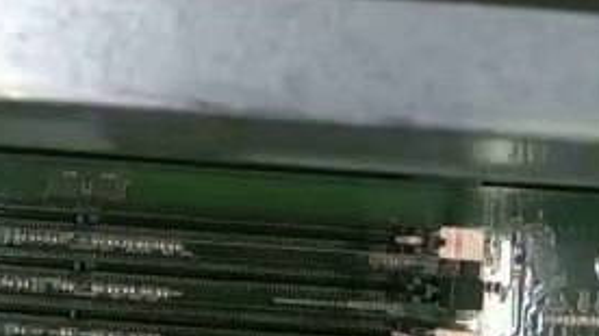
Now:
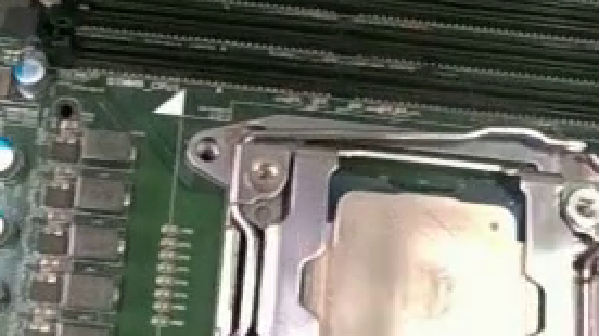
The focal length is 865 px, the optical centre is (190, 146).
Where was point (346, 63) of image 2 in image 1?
out of view
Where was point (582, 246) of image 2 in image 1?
out of view
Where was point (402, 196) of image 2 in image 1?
out of view
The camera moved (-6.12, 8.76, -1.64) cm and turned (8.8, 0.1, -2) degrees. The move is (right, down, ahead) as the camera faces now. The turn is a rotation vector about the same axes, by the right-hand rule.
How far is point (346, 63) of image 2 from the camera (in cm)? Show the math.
Same point in image 1: out of view, so can't triangulate
Estimated depth ~ 19.5 cm
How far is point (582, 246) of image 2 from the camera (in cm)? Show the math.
Same point in image 1: out of view, so can't triangulate
Estimated depth ~ 18.3 cm
